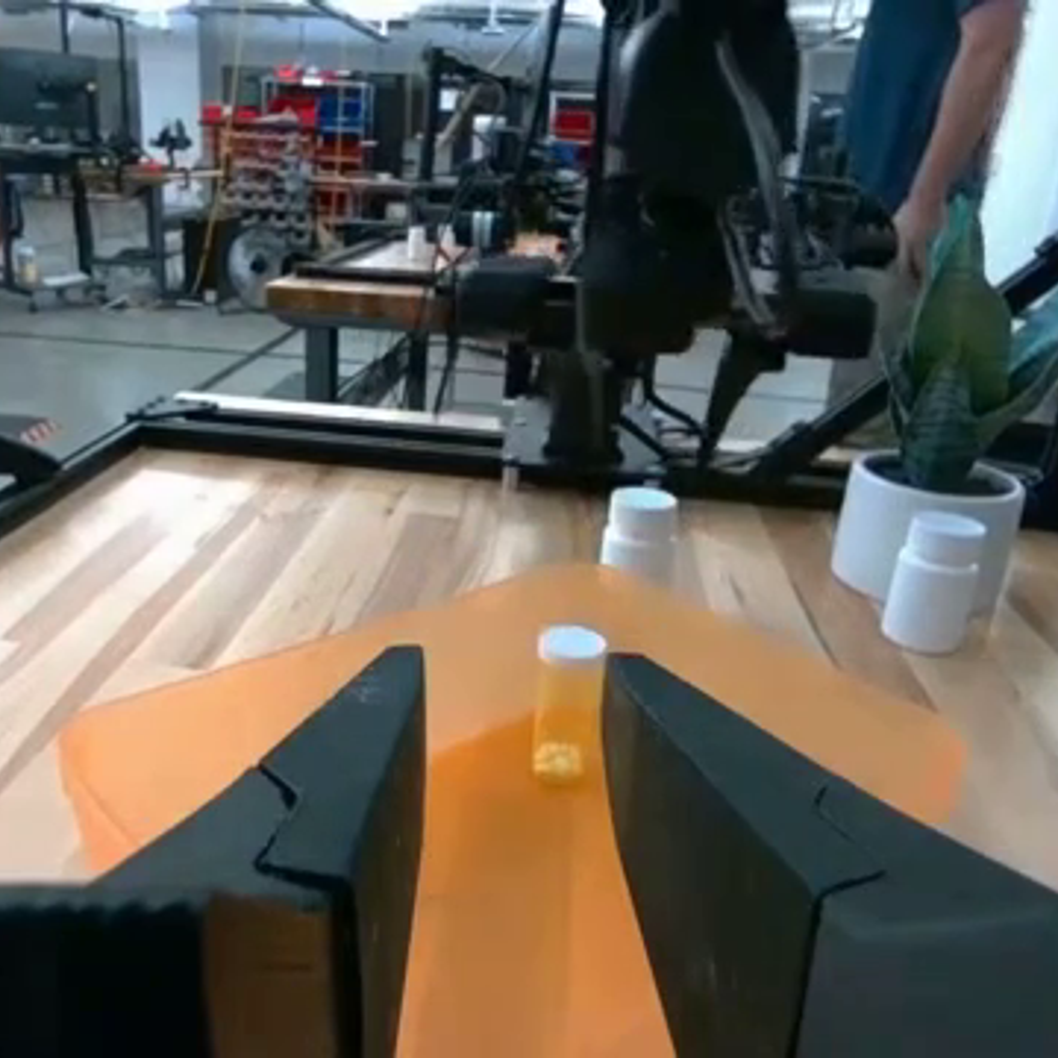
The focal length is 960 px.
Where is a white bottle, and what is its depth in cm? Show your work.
Pixel: (938, 562)
Opposite edges: (917, 652), (951, 515)
Size in pixels = √((951 − 917)² + (652 − 515)²) = 141 px
Real size ≈ 7.8 cm
Distance from the camera = focal length × real size ÷ size in pixels = 960 × 7.8 ÷ 141 = 53.1 cm
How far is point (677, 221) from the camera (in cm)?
37.3
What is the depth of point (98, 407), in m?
3.534
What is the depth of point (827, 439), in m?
0.726
